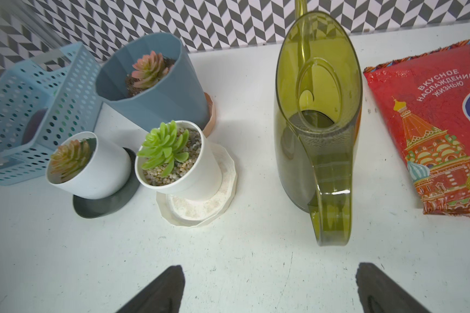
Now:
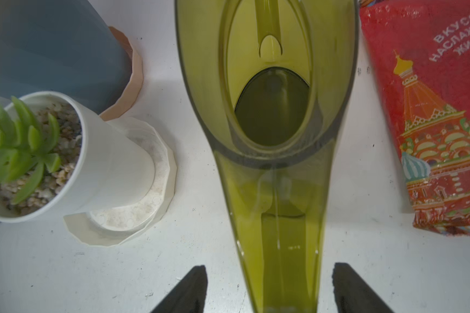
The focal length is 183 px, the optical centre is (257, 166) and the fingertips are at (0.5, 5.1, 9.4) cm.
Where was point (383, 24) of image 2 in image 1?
[383, 81]
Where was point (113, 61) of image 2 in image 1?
[202, 108]
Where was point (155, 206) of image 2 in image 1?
[221, 202]
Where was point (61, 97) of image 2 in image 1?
[190, 122]
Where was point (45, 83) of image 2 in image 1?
[169, 117]
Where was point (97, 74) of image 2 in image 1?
[196, 115]
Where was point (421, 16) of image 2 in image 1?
[407, 76]
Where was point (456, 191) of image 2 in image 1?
[452, 185]
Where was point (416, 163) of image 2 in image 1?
[418, 167]
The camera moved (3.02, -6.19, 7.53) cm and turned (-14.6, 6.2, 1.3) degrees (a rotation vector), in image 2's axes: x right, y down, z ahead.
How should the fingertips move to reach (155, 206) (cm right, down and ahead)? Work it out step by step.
Match in image 1: (221, 202)
Lens distortion: small
Corrected for the turn = (221, 202) rotated by (14.6, -6.2, -1.3) degrees = (201, 156)
Shift in y = 156 - 206 = -50 px
Pixels from centre = 156 - 166 = -10 px
Depth = (focal length * move down - pixels from centre * move ahead) / shift = (183 * (-6.19) - (-10) * 7.53) / (-50) = (-1132.77 - (-75.3)) / (-50) = -1057.47 / (-50) = 21.1 cm
Right of the camera: about -12.0 cm
Down from the camera: about 4.4 cm
Offset = (right, down, depth) - fingertips = (-12.0, 4.4, 21.1) - (0.5, 5.1, 9.4) = (-12.5, -0.7, 11.7) cm
Between the fingers? no
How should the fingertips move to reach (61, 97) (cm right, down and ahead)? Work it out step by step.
Match in image 1: (190, 122)
Lens distortion: small
Corrected for the turn = (190, 122) rotated by (14.6, -6.2, -1.3) degrees = (156, 66)
Shift in x = 156 - 61 = 95 px
Pixels from centre = 156 - 257 = -101 px
Depth = (focal length * move right - pixels from centre * move ahead) / shift = (183 * 3.02 - (-101) * 7.53) / 95 = (552.66 - (-760.53)) / 95 = 1313.19 / 95 = 13.8 cm
Right of the camera: about -14.9 cm
Down from the camera: about -4.9 cm
Offset = (right, down, depth) - fingertips = (-14.9, -4.9, 13.8) - (0.5, 5.1, 9.4) = (-15.4, -10.0, 4.4) cm
Between the fingers? no
